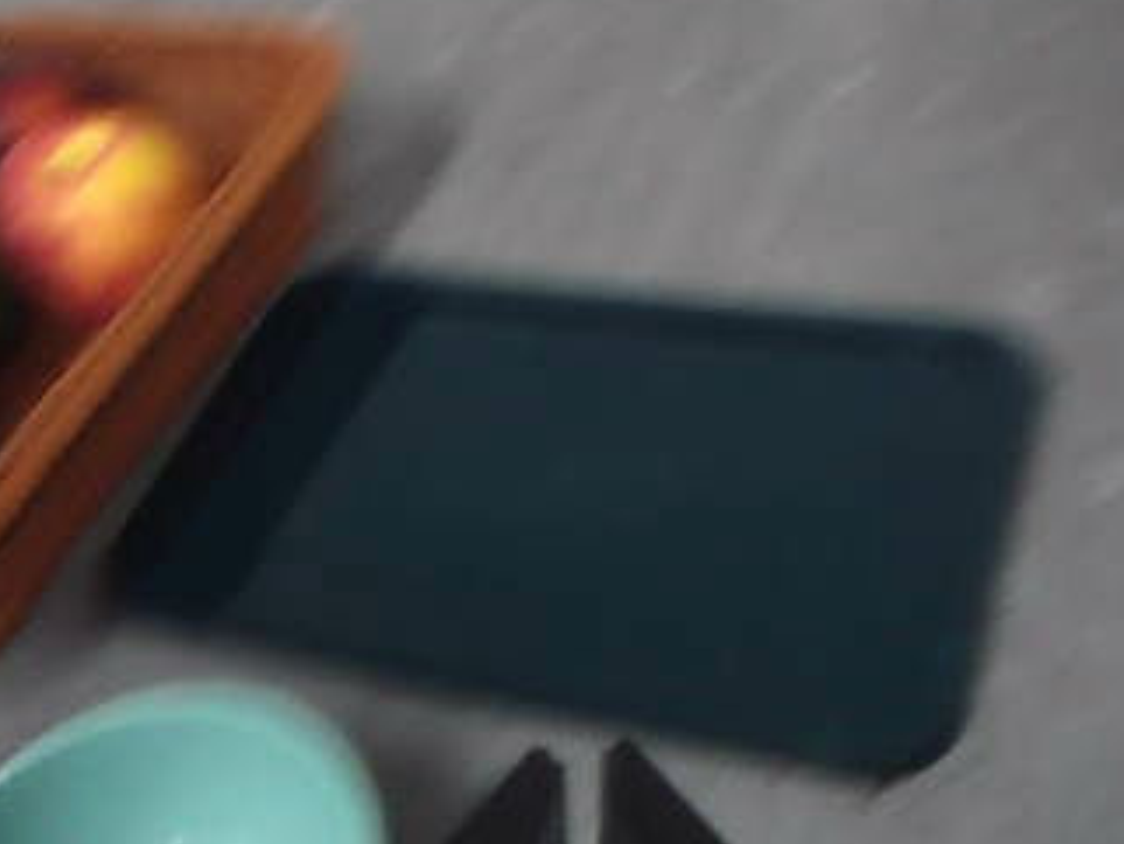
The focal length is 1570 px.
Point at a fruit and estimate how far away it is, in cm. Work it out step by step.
Location: (99, 194)
Edge pixels: (21, 284), (154, 117)
Size in the image = √((154 - 21)² + (284 - 117)²) = 213 px
True size ≈ 7.3 cm
Distance from the camera = focal length · true size / size in the image = 1570 · 7.3 / 213 = 53.8 cm
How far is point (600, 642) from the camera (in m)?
0.44
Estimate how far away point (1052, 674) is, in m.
0.41
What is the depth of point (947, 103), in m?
0.57
